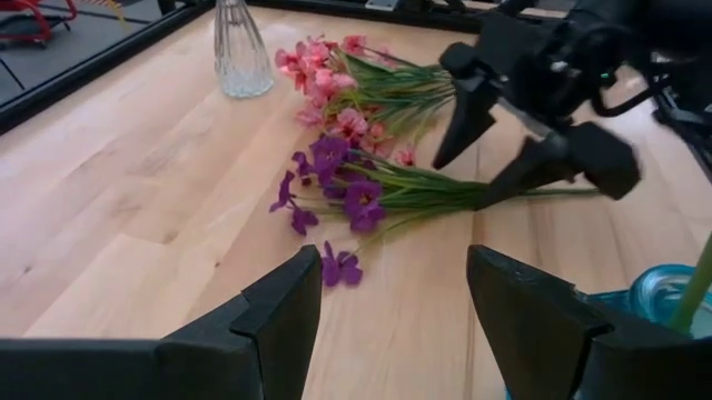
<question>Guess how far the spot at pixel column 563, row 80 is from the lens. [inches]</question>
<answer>About 9.9 inches</answer>
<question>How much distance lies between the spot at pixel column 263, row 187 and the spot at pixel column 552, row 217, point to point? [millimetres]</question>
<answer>About 264 millimetres</answer>
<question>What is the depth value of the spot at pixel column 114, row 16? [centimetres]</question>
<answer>About 284.7 centimetres</answer>
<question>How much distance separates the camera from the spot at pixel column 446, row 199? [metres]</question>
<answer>About 0.322 metres</answer>
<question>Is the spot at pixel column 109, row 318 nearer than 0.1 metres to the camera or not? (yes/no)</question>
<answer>No</answer>
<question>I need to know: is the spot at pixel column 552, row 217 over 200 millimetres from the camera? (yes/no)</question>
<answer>Yes</answer>
